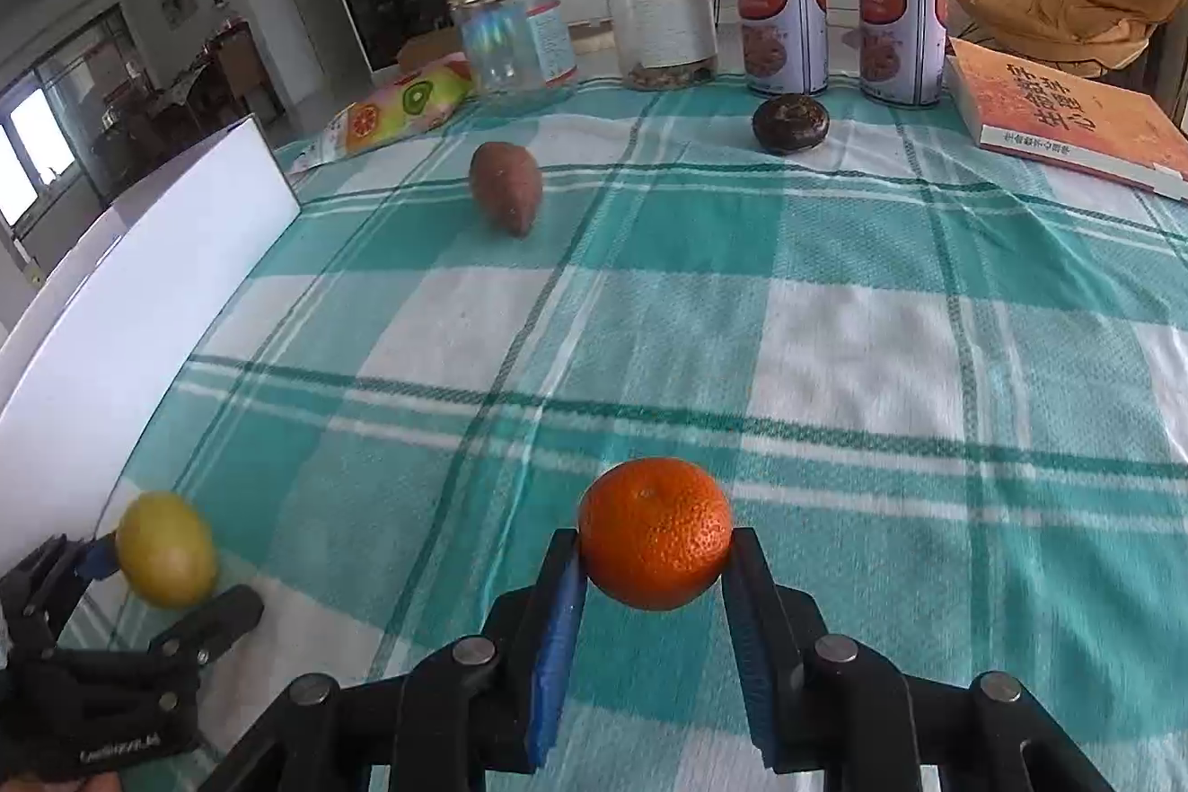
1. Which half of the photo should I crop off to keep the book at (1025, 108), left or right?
left
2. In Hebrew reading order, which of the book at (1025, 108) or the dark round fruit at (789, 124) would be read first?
the book
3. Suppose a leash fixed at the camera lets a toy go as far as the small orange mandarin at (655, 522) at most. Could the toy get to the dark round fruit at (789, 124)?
no
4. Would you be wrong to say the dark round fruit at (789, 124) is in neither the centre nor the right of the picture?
yes
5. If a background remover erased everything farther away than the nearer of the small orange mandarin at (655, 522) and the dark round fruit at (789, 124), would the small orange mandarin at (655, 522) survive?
yes
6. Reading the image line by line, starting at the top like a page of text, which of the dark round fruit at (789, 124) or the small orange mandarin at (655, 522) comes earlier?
the dark round fruit
